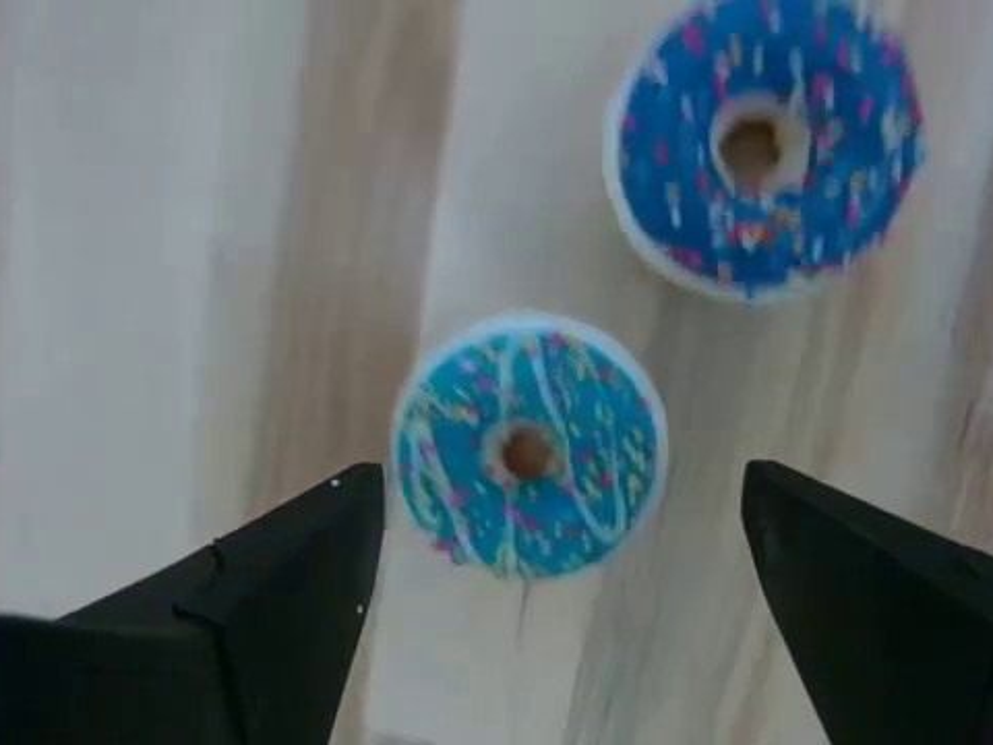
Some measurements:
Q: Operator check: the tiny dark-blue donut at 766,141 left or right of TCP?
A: Right
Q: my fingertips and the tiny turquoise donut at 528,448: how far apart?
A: 0.014 m
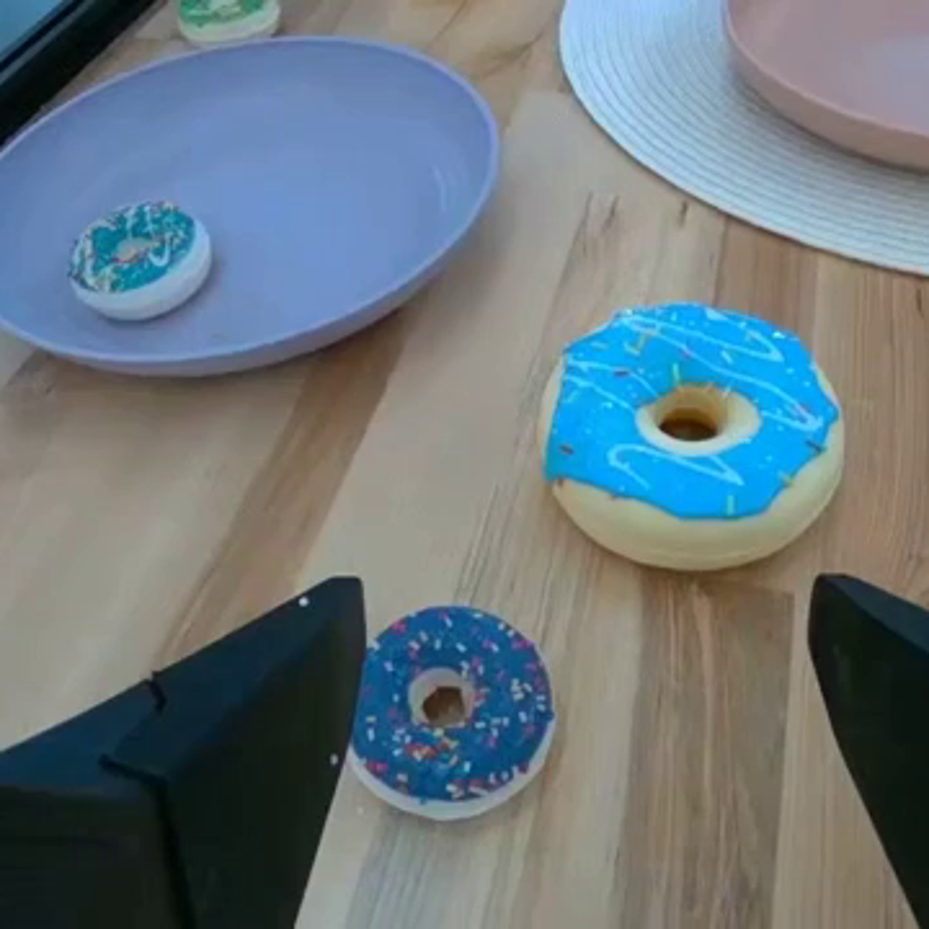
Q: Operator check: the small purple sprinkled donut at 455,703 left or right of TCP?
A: Left
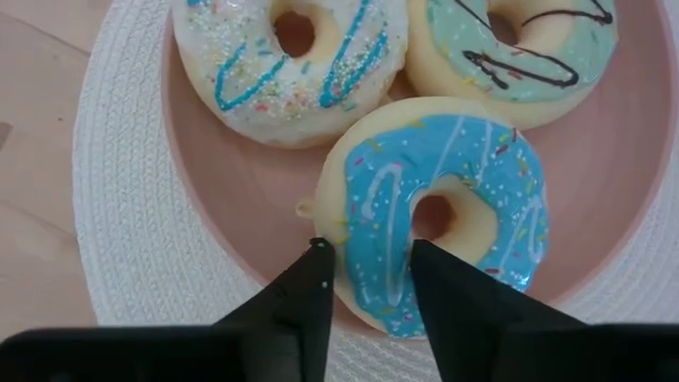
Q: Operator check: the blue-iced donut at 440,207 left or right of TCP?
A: Right
